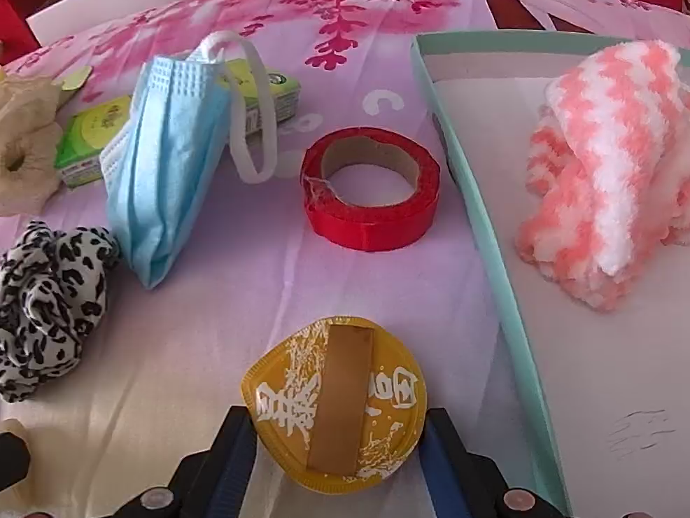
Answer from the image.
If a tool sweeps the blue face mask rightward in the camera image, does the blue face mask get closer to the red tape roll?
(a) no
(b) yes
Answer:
b
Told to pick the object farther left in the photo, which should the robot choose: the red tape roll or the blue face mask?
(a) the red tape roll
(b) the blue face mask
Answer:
b
